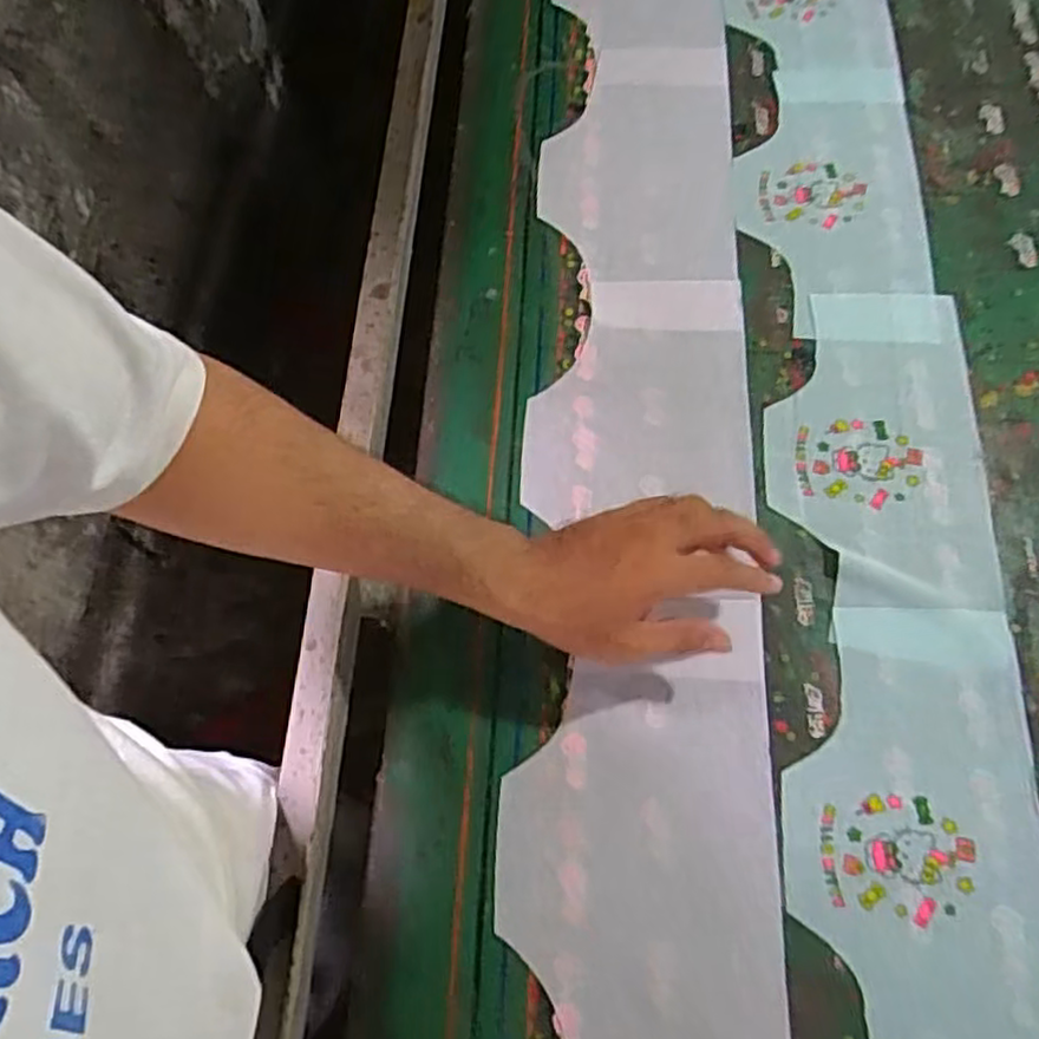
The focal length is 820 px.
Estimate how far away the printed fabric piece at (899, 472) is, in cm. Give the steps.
Edges: (849, 295), (893, 607)
Actual span ≈ 23.3 cm
Span in pixels = √((893 - 849)² + (607 - 295)²) = 315 px
Distance = focal length × actual span / span in pixels = 820 × 23.3 / 315 = 60.7 cm
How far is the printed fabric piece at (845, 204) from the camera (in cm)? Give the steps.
Edges: (809, 101), (809, 339)
Actual span ≈ 20.4 cm
Span in pixels = 339 - 101 = 238 px
Distance = focal length × actual span / span in pixels = 820 × 20.4 / 238 = 70.3 cm
